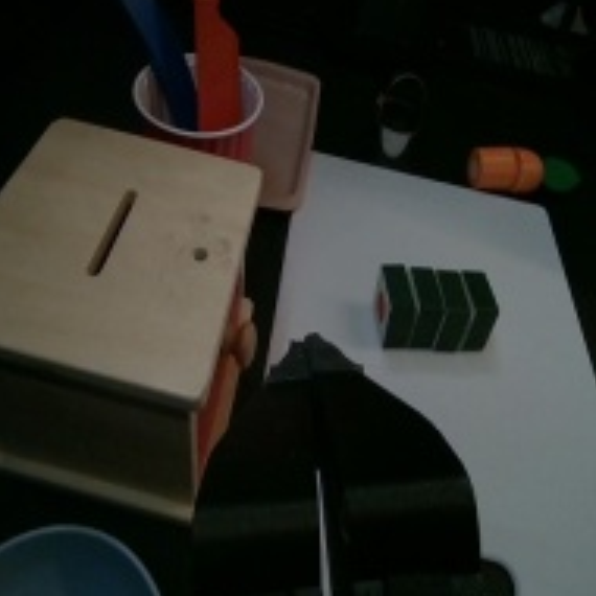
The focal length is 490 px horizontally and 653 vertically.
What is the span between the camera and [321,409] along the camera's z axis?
10.7 centimetres

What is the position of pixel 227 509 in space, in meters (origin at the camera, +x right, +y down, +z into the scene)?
(-0.011, 0.024, 0.074)

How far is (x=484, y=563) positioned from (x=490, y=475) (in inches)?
11.30

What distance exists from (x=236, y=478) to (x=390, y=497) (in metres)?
0.025

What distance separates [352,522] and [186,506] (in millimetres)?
25

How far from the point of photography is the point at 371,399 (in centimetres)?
10.3

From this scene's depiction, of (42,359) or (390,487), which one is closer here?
(390,487)

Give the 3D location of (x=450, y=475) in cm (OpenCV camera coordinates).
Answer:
(2.4, 2.1, 7.6)

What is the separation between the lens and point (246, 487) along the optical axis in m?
0.078

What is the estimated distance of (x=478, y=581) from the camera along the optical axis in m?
0.072

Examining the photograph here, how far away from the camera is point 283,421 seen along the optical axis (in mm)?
98

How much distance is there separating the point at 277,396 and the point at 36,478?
0.240 meters

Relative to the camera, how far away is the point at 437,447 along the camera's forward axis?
0.276ft

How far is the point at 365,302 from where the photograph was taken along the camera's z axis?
40.7cm

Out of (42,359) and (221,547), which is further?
(42,359)

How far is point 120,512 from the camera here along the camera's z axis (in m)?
0.283

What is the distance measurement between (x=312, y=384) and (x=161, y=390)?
107 mm

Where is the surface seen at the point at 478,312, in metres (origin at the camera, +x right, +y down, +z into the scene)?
(0.134, 0.008, 0.359)

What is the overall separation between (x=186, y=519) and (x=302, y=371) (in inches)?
2.12

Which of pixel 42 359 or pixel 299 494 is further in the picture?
pixel 42 359

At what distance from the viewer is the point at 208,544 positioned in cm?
7.1
